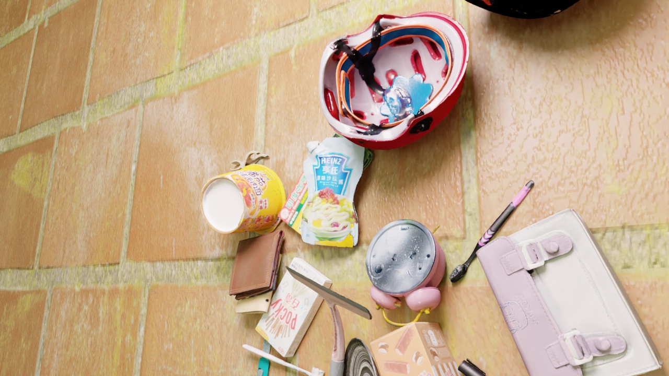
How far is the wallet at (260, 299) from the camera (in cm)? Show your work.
Edges: (235, 308), (276, 285)
Real span ≈ 8.8 cm
Apparent span = √((276 − 235)² + (308 − 285)²) = 47 px
Focal length ≈ 480 px
Distance = focal length × real span / apparent span = 480 × 8.8 / 47 = 89.9 cm
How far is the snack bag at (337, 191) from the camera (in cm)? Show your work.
Edges: (333, 137), (324, 244)
Real span ≈ 18.9 cm
Apparent span = √((333 − 324)² + (244 − 137)²) = 107 px
Distance = focal length × real span / apparent span = 480 × 18.9 / 107 = 84.8 cm
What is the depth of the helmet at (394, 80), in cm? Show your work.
Edges: (319, 80), (464, 80)
Real span ≈ 23.4 cm
Apparent span = 464 − 319 = 145 px
Distance = focal length × real span / apparent span = 480 × 23.4 / 145 = 77.5 cm
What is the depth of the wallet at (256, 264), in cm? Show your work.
Edges: (282, 230), (229, 294)
Real span ≈ 15.6 cm
Apparent span = √((282 − 229)² + (294 − 230)²) = 83 px
Distance = focal length × real span / apparent span = 480 × 15.6 / 83 = 90.2 cm
